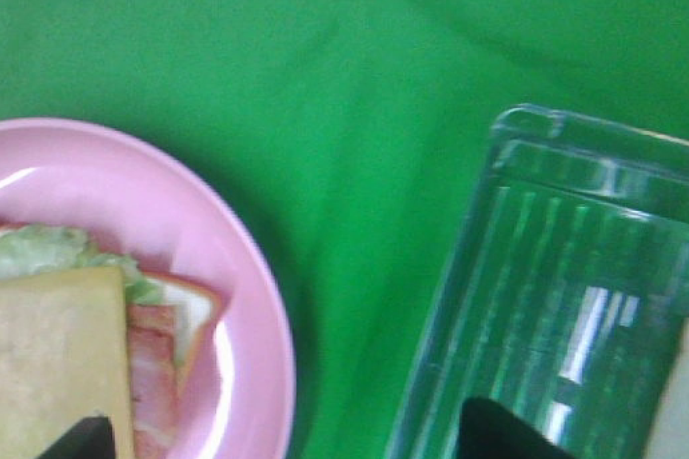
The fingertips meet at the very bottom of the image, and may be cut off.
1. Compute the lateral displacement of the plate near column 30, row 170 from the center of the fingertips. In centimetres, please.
10.3 left
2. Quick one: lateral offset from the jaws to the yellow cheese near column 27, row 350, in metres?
0.099 left
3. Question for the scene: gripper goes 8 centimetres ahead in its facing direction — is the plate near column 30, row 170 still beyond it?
yes
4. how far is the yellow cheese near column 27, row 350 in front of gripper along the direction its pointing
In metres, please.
0.148
